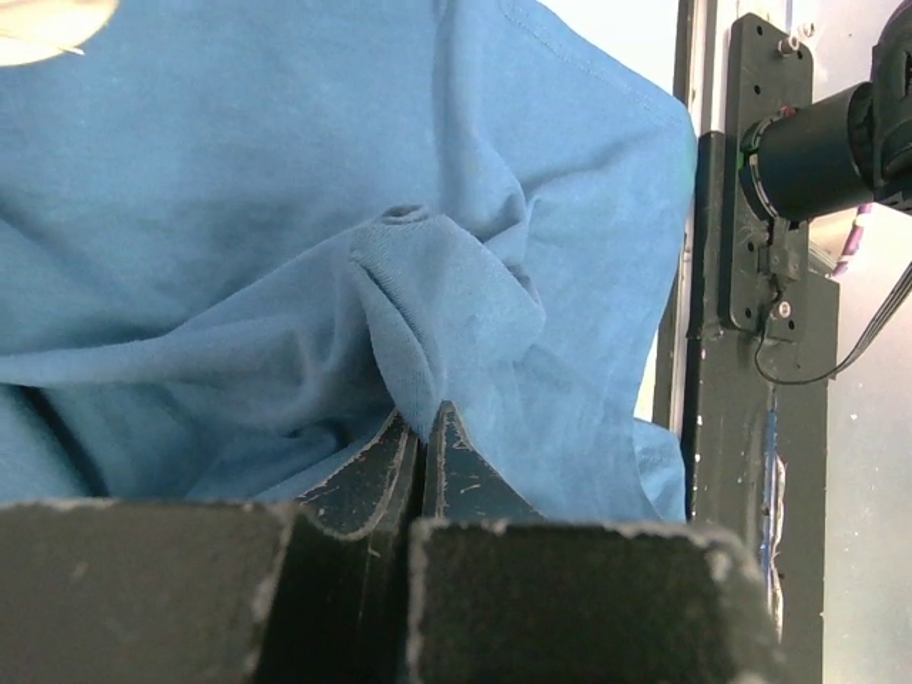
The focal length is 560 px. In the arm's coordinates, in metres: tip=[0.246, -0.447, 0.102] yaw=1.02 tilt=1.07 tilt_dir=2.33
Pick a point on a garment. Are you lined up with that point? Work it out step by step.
Garment: at (292, 220)
Going straight down, the gripper lands at: (352, 413)
Gap right in the picture ≈ -0.028 m
Gap up in the picture ≈ 0.074 m
Picture right, in the arm's axes = (cos(yaw), sin(yaw)) = (cos(1.02), sin(1.02)) = (0.523, 0.852)
Picture up, in the arm's axes = (-sin(yaw), cos(yaw)) = (-0.852, 0.523)
Move = gap right × picture right + gap up × picture up = -0.028 × (0.523, 0.852) + 0.074 × (-0.852, 0.523) = (-0.078, 0.015) m
New position = tip + move = (0.246, -0.447) + (-0.078, 0.015) = (0.168, -0.432) m
Distance to move = √((-0.078)² + 0.015²) = 0.079 m
Lined up (within 0.02 m)? 0.079 ≥ 0.02, so no
